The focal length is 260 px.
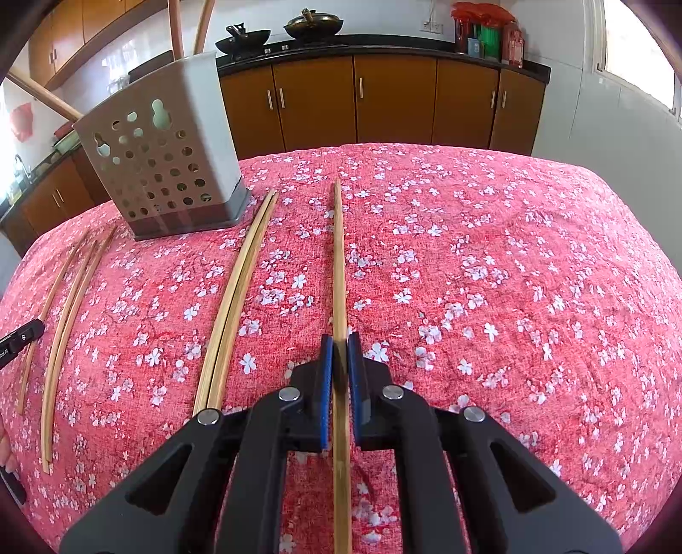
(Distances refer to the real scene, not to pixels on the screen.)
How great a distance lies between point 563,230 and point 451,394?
0.211m

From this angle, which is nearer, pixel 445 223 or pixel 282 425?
pixel 282 425

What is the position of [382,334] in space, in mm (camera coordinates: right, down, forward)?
(22, 30, 135)

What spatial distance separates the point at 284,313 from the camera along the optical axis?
0.148 m

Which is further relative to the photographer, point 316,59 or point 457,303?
point 316,59

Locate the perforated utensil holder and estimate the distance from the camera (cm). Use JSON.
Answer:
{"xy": [166, 170], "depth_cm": 16.1}

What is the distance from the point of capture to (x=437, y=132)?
122.8 centimetres

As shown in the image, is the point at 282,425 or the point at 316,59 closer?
the point at 282,425

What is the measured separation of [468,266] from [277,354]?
132 mm

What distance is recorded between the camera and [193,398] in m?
0.114

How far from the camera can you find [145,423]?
0.329 feet

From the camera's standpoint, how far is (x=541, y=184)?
0.245 metres

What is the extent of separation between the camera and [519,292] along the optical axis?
144mm

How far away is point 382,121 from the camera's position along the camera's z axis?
118.6cm

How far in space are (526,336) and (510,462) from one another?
100mm

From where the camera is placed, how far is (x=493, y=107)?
106.6 centimetres

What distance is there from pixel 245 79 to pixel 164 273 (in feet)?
4.126

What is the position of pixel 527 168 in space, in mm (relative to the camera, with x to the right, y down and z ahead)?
(258, -149, 274)
